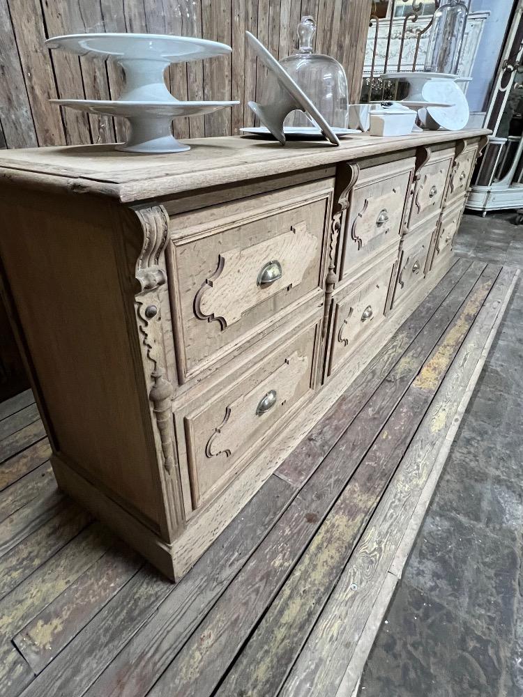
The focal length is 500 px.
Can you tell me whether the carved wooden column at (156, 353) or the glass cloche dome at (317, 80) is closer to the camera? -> Closer: the carved wooden column
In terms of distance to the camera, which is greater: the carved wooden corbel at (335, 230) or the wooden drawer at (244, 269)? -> My answer is the carved wooden corbel.
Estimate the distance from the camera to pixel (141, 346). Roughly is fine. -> Close to 32 in.
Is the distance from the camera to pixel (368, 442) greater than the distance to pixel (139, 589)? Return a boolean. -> True
